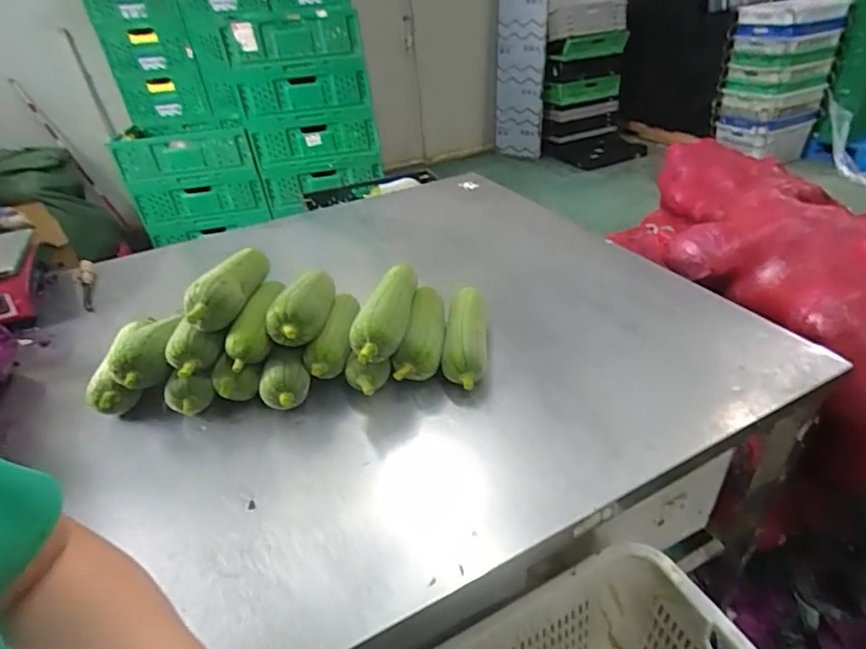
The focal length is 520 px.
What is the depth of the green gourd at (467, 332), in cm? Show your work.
Edges: (476, 288), (463, 389)
True size ≈ 15.0 cm
Size in the image = √((476 − 463)² + (389 − 288)²) = 102 px
Depth = focal length × true size ÷ size in the image = 520 × 15.0 ÷ 102 = 76.5 cm
